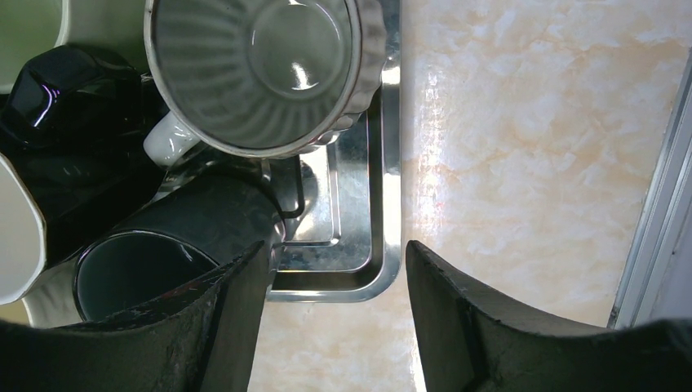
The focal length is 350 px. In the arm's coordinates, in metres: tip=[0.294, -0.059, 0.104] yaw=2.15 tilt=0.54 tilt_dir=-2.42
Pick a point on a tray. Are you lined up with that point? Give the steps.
Tray: at (392, 163)
Spot straight below the gripper: (350, 184)
Error right in the picture: about 0.025 m
Error up in the picture: about 0.017 m
Picture right, in the arm's axes = (cos(yaw), sin(yaw)) = (cos(2.15), sin(2.15)) = (-0.547, 0.837)
Picture up, in the arm's axes = (-sin(yaw), cos(yaw)) = (-0.837, -0.547)
Move = error right * picture right + error up * picture up = 0.025 * (-0.547, 0.837) + 0.017 * (-0.837, -0.547) = (-0.028, 0.012) m
New position = tip + move = (0.294, -0.059) + (-0.028, 0.012) = (0.266, -0.047) m
Length of the move = sqrt((-0.028)^2 + 0.012^2) = 0.030 m
Lined up (within 0.02 m)? 0.030 >= 0.02, so no
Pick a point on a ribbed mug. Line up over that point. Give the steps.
Ribbed mug: at (261, 65)
Spot straight below the gripper: (350, 184)
Error right in the picture: about -0.054 m
Error up in the picture: about 0.073 m
Picture right, in the arm's axes = (cos(yaw), sin(yaw)) = (cos(2.15), sin(2.15)) = (-0.547, 0.837)
Picture up, in the arm's axes = (-sin(yaw), cos(yaw)) = (-0.837, -0.547)
Move = error right * picture right + error up * picture up = -0.054 * (-0.547, 0.837) + 0.073 * (-0.837, -0.547) = (-0.032, -0.085) m
New position = tip + move = (0.294, -0.059) + (-0.032, -0.085) = (0.262, -0.144) m
Length of the move = sqrt((-0.032)^2 + (-0.085)^2) = 0.091 m
Lined up to begin with (within 0.02 m)? 0.091 >= 0.02, so no
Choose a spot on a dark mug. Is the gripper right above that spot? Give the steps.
Dark mug: at (138, 278)
Spot straight below the gripper: (350, 184)
Error right in the picture: about -0.106 m
Error up in the picture: about -0.032 m
Picture right, in the arm's axes = (cos(yaw), sin(yaw)) = (cos(2.15), sin(2.15)) = (-0.547, 0.837)
Picture up, in the arm's axes = (-sin(yaw), cos(yaw)) = (-0.837, -0.547)
Move = error right * picture right + error up * picture up = -0.106 * (-0.547, 0.837) + (-0.032) * (-0.837, -0.547) = (0.085, -0.071) m
New position = tip + move = (0.294, -0.059) + (0.085, -0.071) = (0.379, -0.130) m
Length of the move = sqrt(0.085^2 + (-0.071)^2) = 0.111 m
Lined up (within 0.02 m)? 0.111 >= 0.02, so no
